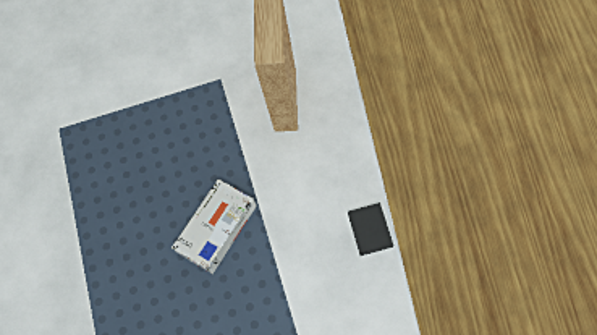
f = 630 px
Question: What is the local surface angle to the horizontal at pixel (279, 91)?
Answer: 90°

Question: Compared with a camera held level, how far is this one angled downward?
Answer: 68°

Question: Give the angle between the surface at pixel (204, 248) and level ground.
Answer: 0°

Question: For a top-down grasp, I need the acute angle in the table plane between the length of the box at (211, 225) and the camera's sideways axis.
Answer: 59°

